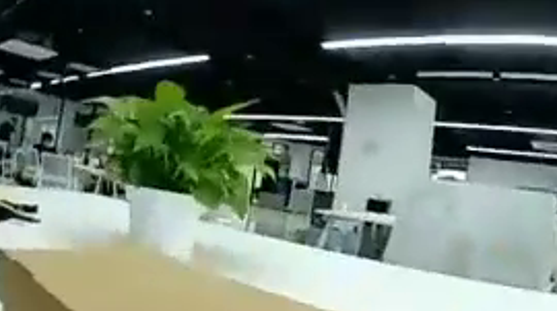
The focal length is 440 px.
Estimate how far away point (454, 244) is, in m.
1.055
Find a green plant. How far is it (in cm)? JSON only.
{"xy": [170, 145], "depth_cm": 78.9}
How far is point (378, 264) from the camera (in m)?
1.076
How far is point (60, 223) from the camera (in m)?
0.973
